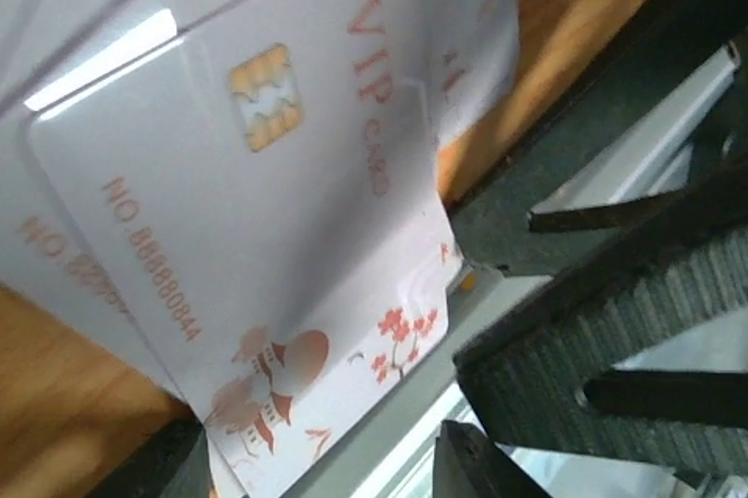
**Question:** Give the distance from the end effector fingertips to the top white VIP card at pixel <239, 170>. Answer in a sentence.
**Answer:** The fingertips are 5 cm from the top white VIP card at pixel <239, 170>.

